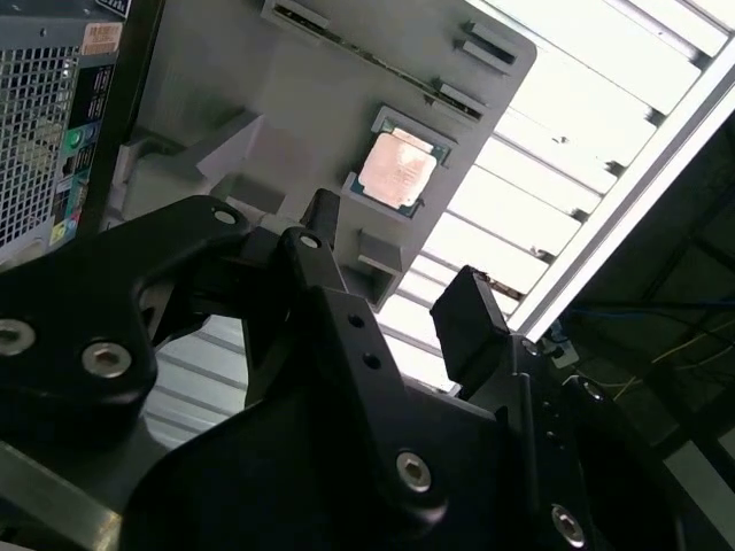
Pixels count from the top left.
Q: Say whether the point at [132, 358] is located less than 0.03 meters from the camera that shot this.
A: no
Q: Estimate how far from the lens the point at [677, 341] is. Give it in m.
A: 1.362 meters
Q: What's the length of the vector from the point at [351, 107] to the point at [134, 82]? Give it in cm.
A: 13.8 centimeters
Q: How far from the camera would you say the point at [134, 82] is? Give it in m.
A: 0.284 meters
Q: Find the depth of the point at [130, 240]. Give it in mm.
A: 84 millimeters
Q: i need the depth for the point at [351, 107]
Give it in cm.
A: 29.7 centimeters
